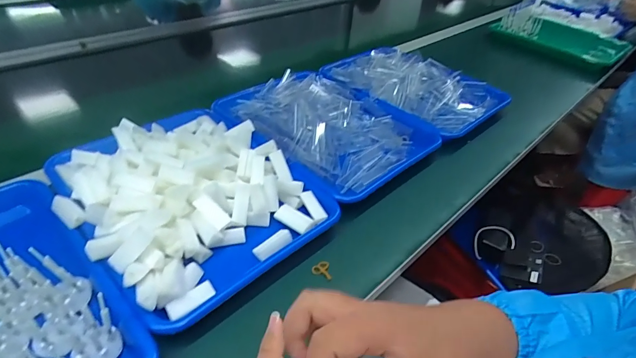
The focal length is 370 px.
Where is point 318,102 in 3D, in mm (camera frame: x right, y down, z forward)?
(1, -133, 642)

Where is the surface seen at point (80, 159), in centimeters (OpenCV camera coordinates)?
(-30.9, -2.5, 47.8)

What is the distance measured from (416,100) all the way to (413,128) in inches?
3.62

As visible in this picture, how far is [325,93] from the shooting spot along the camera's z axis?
2.177 ft

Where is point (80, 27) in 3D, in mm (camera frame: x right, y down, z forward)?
(-750, -478, 1163)

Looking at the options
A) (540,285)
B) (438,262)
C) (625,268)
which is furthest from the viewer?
(625,268)

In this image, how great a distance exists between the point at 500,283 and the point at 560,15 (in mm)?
912

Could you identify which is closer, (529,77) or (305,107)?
(305,107)

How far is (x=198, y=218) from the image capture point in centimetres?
41.7

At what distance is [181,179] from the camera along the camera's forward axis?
0.443 metres

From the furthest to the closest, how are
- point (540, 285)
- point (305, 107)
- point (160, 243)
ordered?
point (540, 285), point (305, 107), point (160, 243)

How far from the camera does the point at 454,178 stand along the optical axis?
65.3 cm

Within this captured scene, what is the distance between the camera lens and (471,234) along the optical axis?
759mm

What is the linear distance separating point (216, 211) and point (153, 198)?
70 mm

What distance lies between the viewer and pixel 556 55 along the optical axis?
994mm

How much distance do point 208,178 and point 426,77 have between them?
477mm

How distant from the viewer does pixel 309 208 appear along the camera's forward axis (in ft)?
1.524

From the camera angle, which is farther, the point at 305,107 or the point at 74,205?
the point at 305,107

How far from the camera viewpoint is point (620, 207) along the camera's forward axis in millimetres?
1175

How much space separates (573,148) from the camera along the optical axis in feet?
4.301

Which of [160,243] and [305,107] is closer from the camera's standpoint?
[160,243]

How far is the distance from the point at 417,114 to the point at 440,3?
1.776 meters

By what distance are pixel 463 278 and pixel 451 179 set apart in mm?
270
